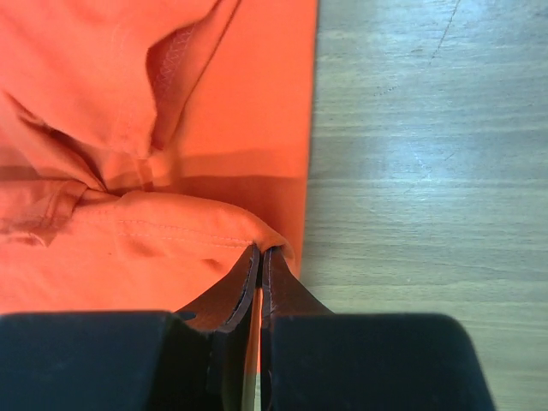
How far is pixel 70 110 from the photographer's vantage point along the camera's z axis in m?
0.162

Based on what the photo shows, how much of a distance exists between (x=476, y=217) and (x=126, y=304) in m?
0.223

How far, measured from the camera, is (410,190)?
180mm

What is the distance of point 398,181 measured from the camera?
17.8 centimetres

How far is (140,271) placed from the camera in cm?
20.6

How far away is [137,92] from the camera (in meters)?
0.154

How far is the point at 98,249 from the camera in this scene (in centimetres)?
20.1

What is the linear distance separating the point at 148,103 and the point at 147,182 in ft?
0.158

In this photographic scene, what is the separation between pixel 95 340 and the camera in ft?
0.105

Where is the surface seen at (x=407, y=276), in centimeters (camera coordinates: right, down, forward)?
(8.1, 4.2, 20.8)

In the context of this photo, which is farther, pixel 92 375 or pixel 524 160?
pixel 524 160

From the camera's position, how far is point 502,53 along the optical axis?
5.62 inches

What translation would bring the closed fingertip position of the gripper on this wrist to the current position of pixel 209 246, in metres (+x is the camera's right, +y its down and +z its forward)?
(-0.028, 0.000, 0.022)

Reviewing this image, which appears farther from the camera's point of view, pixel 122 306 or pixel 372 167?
pixel 122 306

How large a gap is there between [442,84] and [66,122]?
0.586ft

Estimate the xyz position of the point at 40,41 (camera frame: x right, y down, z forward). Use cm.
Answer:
(-11.0, -7.8, 15.6)

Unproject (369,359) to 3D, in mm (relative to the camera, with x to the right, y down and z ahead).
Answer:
(9, 14, 31)

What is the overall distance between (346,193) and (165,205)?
96mm

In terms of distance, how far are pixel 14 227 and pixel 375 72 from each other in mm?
212

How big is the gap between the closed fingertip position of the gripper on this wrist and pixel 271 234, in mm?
11

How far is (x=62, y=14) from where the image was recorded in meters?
0.151

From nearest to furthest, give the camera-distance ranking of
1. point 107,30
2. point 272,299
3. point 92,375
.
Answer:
1. point 92,375
2. point 272,299
3. point 107,30

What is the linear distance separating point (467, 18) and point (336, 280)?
153mm

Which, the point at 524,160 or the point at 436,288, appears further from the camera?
the point at 436,288

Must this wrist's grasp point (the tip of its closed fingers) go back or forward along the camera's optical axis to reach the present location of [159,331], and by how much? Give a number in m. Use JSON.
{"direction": "back", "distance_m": 0.117}

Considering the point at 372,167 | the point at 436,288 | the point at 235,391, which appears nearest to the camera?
the point at 235,391

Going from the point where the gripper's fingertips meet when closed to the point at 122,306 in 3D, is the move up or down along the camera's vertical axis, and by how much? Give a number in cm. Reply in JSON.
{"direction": "down", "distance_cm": 4.8}
